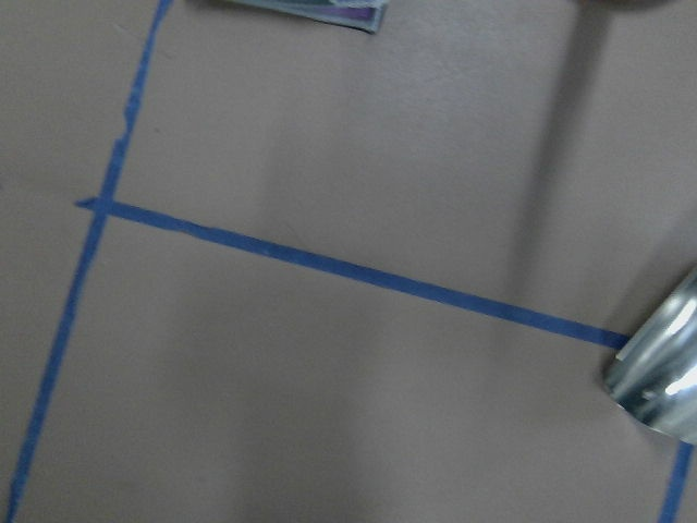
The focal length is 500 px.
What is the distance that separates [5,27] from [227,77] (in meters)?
0.156

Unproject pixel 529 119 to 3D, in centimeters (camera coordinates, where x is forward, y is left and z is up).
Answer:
(32.4, -11.6, 9.0)

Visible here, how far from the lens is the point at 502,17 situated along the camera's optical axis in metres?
0.327

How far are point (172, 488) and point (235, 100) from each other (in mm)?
256

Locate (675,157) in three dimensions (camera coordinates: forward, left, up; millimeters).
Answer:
(320, -207, 65)

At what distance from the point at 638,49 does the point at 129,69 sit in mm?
333

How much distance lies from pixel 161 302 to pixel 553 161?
269 millimetres

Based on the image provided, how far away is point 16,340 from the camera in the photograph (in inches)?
13.07

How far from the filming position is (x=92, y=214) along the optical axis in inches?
13.09

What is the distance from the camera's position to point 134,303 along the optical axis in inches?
13.00

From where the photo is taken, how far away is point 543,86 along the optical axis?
1.063ft

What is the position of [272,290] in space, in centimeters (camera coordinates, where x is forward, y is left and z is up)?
(32.7, 5.0, -2.0)

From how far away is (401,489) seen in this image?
12.64 inches

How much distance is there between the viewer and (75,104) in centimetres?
33.5

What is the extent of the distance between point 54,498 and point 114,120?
252mm

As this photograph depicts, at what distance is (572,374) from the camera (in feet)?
1.045

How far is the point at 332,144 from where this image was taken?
328 mm

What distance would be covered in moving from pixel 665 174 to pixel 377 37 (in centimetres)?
20.5
